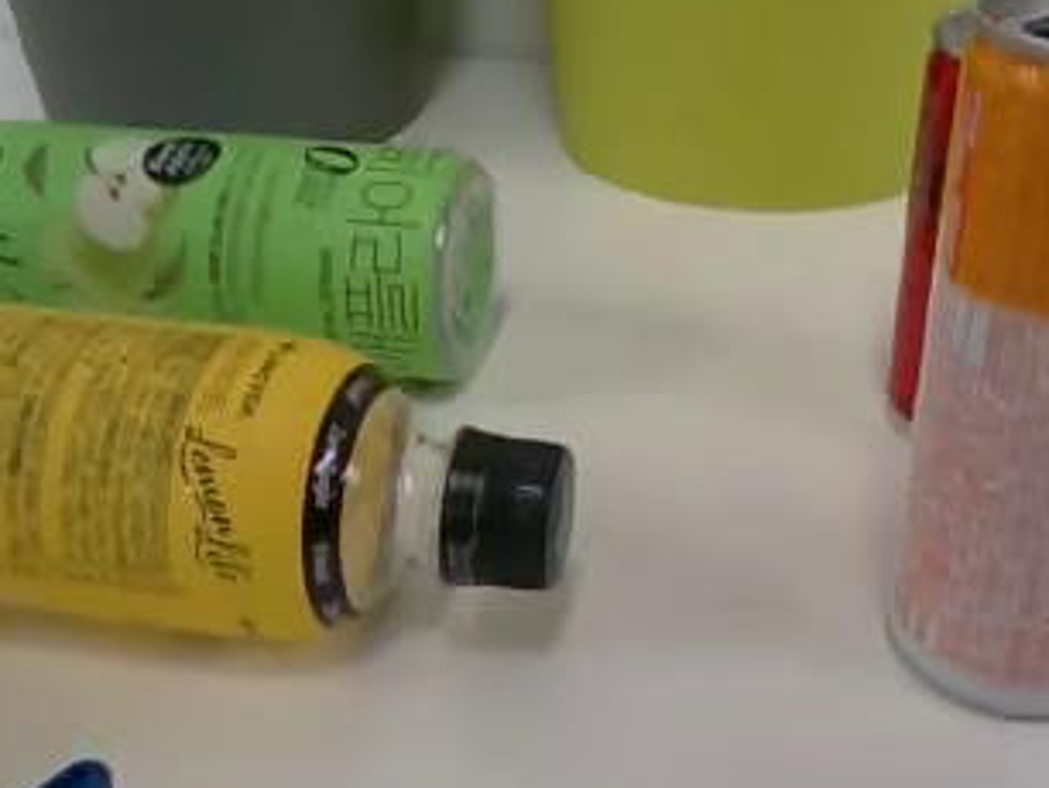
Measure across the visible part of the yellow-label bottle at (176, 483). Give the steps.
Physical span ≈ 6.0 cm
Opposite edges: (162, 625), (193, 325)
Span in the image = sqrt((193 - 162)^2 + (625 - 325)^2) = 302 px
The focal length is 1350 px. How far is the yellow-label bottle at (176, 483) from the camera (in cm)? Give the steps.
Depth = focal length * physical span / span in the image = 1350 * 6.0 / 302 = 26.8 cm
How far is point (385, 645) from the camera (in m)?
0.285
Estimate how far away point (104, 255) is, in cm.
35.6
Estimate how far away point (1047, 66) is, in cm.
20.6
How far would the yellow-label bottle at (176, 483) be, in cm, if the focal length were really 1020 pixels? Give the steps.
Depth = focal length * physical span / span in the image = 1020 * 6.0 / 302 = 20.3 cm
